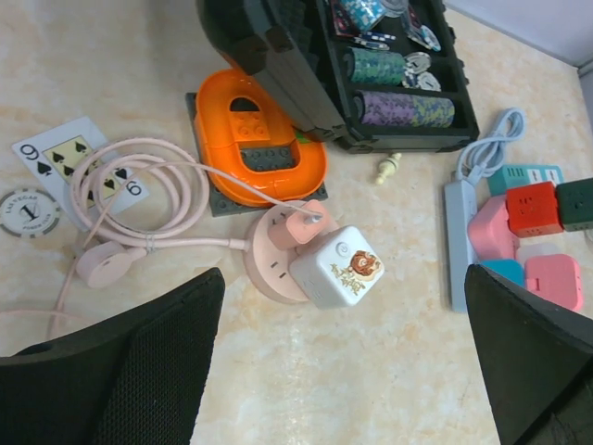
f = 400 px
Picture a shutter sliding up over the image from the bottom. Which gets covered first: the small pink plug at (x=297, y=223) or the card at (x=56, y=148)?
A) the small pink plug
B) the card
A) the small pink plug
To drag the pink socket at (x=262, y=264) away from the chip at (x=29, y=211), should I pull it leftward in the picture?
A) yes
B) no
B) no
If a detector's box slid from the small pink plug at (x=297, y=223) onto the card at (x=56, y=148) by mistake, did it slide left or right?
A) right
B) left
B) left
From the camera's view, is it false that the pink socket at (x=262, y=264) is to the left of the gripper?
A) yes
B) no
B) no
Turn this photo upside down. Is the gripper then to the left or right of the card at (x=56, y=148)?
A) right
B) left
B) left
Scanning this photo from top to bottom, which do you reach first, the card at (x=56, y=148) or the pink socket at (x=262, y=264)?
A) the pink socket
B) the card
B) the card
